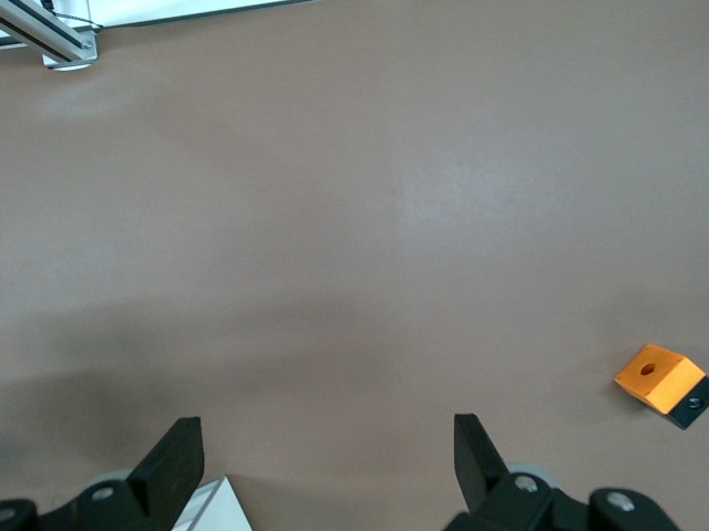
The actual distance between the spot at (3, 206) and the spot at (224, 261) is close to 345 millimetres.
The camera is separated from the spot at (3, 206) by 636 millimetres.
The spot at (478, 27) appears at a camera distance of 590 millimetres.
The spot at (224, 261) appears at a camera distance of 626 millimetres.
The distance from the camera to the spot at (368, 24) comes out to 597 millimetres.
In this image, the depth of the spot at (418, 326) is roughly 617 millimetres.
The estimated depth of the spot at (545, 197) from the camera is 599 millimetres.
